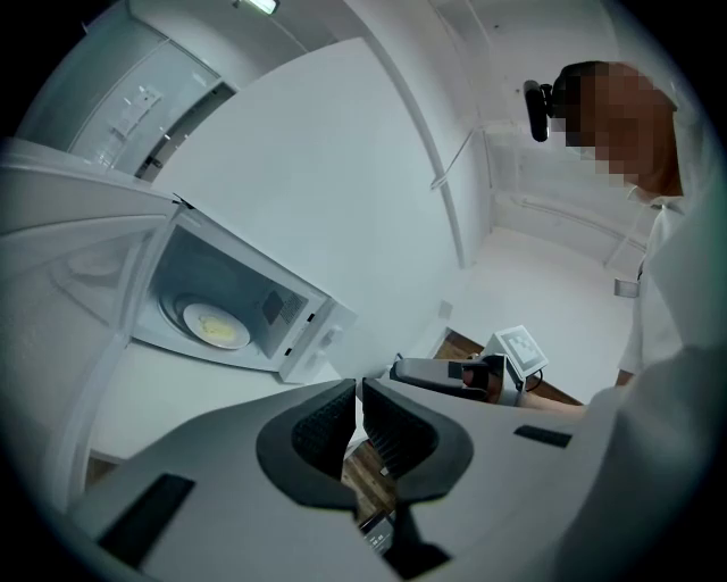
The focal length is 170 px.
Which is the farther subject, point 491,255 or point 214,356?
point 491,255

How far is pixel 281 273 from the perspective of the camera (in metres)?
0.30

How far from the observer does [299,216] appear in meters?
0.63

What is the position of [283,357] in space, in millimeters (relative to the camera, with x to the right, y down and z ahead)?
(-194, 158, 385)

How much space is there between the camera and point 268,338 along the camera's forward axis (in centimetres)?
39.4

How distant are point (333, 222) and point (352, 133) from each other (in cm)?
42.2

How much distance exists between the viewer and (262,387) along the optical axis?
329 mm

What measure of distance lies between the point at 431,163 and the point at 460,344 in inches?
74.13

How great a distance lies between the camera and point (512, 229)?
1.82 metres

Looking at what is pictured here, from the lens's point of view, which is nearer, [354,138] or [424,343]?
[354,138]

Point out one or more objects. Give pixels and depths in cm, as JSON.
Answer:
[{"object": "plate", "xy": [216, 327], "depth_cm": 29.6}]

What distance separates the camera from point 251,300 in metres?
0.51

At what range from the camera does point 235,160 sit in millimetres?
410

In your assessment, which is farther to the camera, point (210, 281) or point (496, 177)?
point (496, 177)

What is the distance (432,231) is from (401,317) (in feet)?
2.45

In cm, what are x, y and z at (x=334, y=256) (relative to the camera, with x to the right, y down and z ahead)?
(-13.5, -17.5, 80.6)

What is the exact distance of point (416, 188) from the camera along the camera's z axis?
3.169ft

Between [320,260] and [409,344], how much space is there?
4.595 ft
